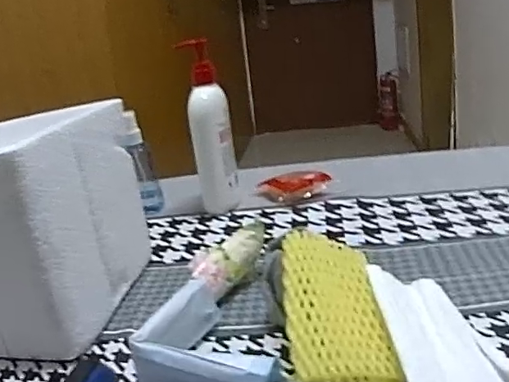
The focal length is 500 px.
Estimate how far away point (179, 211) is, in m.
0.598
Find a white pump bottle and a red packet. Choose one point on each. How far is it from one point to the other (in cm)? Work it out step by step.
White pump bottle: pixel (213, 146), depth ≈ 54.5 cm
Red packet: pixel (295, 183), depth ≈ 58.1 cm
Difference in the image plane ≈ 9.8 cm
Depth difference = 58.1 - 54.5 = 3.6 cm
Total distance = √(difference in the image plane² + depth difference²) = √(9.8² + 3.6²) = 10.4 cm
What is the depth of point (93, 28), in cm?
143.2
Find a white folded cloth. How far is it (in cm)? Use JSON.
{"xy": [445, 343], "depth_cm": 30.2}
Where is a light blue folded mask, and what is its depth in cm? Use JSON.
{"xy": [203, 359], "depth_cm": 26.6}
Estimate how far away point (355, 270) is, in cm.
33.8
